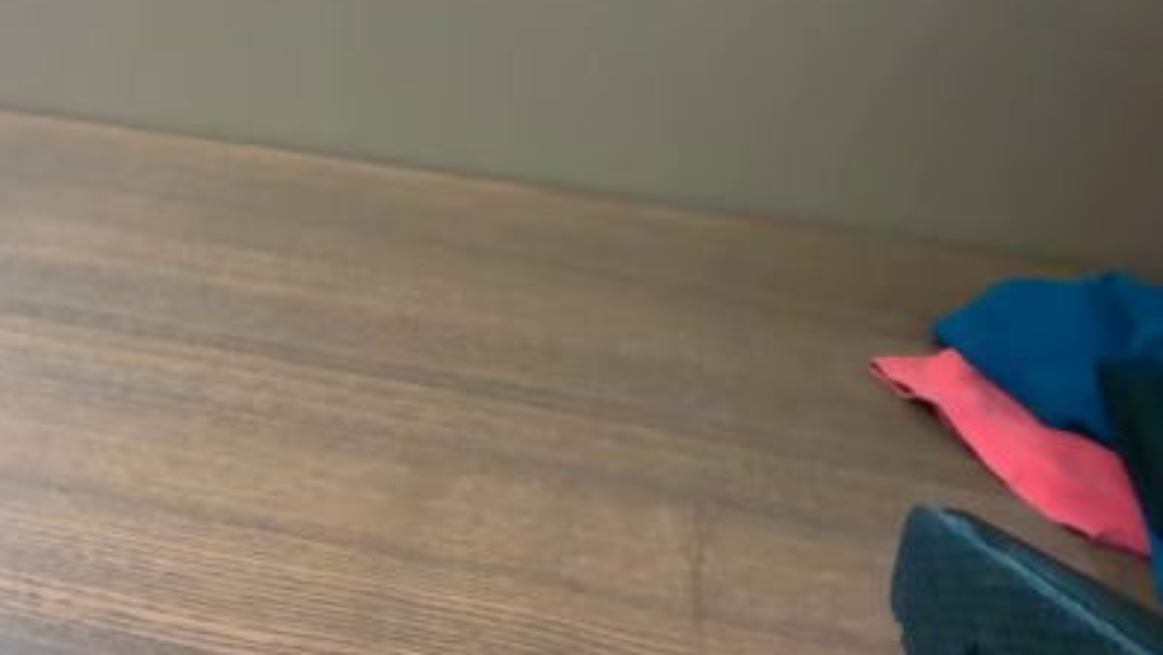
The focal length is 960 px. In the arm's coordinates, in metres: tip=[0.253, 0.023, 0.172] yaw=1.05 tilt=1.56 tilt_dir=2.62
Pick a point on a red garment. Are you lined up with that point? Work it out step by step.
Red garment: pixel (1028, 446)
Where the gripper would land if lowered straight down: below the picture
Offset right in the picture: about 0.274 m
Offset up in the picture: about 0.268 m
Picture right, in the arm's axes = (cos(yaw), sin(yaw)) = (cos(1.05), sin(1.05)) = (0.498, 0.867)
Picture up, in the arm's axes = (-sin(yaw), cos(yaw)) = (-0.867, 0.498)
Move = offset right * picture right + offset up * picture up = 0.274 * (0.498, 0.867) + 0.268 * (-0.867, 0.498) = (-0.096, 0.371) m
Goal = tip + move = (0.253, 0.023) + (-0.096, 0.371) = (0.157, 0.394) m
Length of the move = sqrt((-0.096)^2 + 0.371^2) = 0.383 m
Lined up (within 0.02 m)? 0.383 >= 0.02, so no
